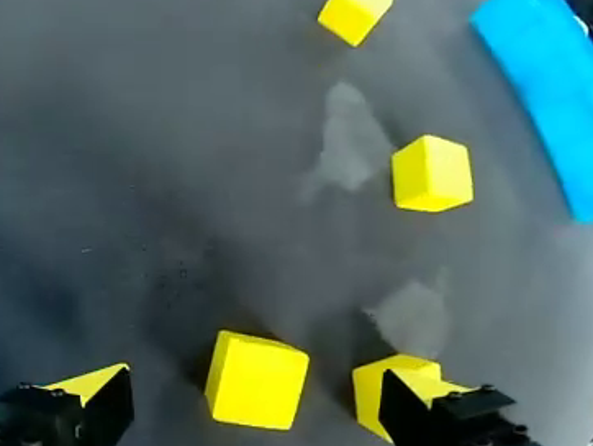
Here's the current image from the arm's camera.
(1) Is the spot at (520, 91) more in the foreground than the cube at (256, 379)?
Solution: no
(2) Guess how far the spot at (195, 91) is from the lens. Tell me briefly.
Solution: Around 0.16 meters.
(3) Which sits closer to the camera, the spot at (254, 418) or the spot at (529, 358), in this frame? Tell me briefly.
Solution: The spot at (254, 418).
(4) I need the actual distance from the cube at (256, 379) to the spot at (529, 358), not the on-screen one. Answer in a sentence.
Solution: It's about 0.22 meters.
